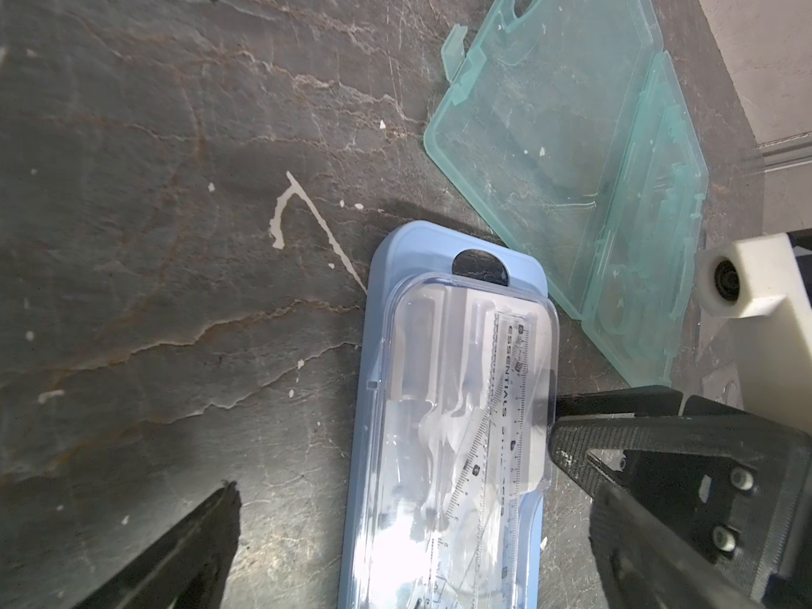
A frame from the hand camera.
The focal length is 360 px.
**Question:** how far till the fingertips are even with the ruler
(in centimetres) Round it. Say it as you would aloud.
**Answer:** two centimetres

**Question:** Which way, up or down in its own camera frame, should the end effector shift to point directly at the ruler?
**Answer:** down

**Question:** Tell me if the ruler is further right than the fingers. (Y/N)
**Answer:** Y

